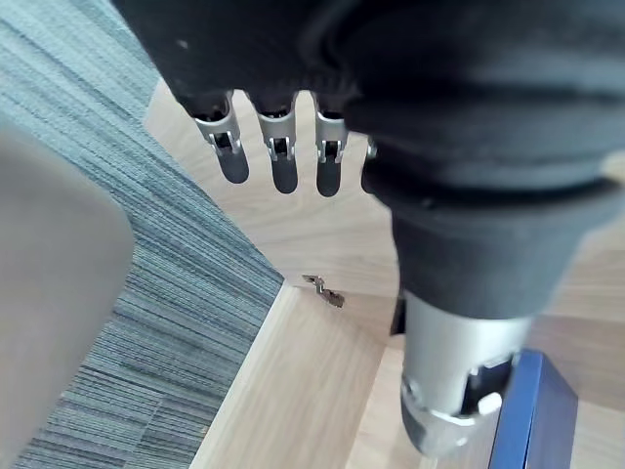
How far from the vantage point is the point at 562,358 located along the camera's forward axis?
1.229 ft

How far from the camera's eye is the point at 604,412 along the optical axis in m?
0.473

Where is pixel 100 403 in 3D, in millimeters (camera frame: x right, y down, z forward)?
(-368, 268, 493)

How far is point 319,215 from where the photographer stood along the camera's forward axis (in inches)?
15.49

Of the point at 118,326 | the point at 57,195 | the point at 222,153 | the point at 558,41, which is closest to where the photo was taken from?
the point at 558,41

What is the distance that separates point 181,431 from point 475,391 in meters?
0.653

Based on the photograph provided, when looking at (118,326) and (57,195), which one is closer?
(57,195)

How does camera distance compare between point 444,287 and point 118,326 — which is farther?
point 118,326

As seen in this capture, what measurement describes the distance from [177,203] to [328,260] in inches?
12.95

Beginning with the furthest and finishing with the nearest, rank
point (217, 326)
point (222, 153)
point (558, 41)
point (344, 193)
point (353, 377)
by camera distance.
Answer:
point (353, 377) > point (217, 326) > point (344, 193) > point (222, 153) > point (558, 41)

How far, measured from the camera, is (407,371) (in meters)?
0.101

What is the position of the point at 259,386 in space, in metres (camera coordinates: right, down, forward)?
(-0.124, 0.291, 0.599)

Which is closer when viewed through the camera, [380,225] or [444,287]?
[444,287]

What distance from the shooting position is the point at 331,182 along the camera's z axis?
193 millimetres

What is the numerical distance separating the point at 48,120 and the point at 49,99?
0.036m

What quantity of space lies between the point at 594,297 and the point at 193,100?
327 millimetres

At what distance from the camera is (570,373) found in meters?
0.409

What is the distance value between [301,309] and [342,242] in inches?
11.94

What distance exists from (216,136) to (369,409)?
2.634ft

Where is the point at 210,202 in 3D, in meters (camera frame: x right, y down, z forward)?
(-0.232, -0.084, 0.622)

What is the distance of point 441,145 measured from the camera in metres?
0.043

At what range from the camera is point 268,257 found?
63.0 cm

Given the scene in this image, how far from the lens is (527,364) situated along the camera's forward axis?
1.309 feet
